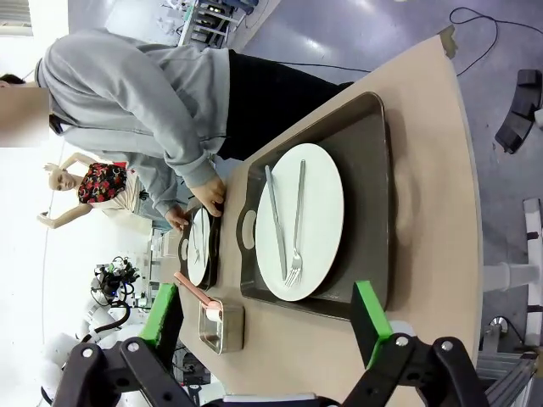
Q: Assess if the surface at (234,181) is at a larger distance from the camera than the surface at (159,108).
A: yes
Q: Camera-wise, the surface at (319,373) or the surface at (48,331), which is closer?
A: surface at (319,373)
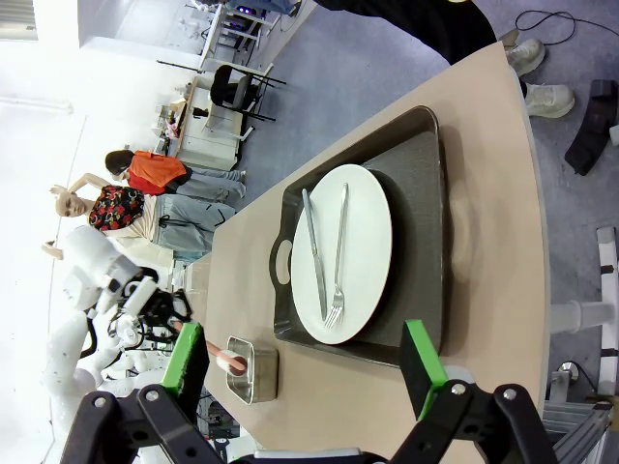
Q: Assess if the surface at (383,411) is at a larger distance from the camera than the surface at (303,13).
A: no
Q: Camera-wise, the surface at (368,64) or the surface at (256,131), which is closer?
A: surface at (368,64)
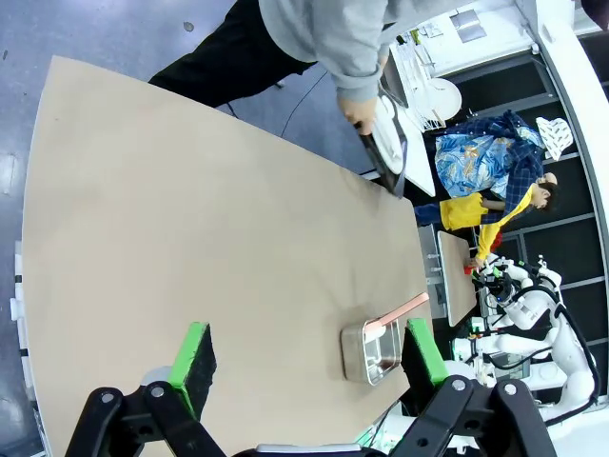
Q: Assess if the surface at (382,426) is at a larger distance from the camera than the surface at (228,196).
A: yes
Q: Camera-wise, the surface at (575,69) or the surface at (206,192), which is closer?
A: surface at (206,192)
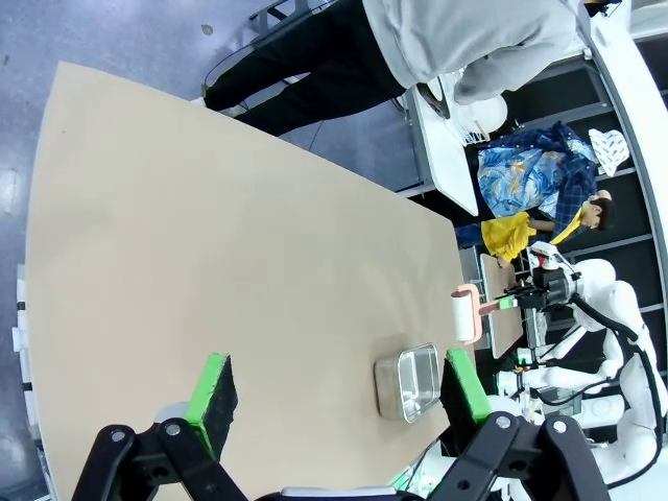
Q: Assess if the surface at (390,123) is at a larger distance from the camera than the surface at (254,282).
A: yes
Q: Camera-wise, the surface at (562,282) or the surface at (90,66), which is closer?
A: surface at (562,282)
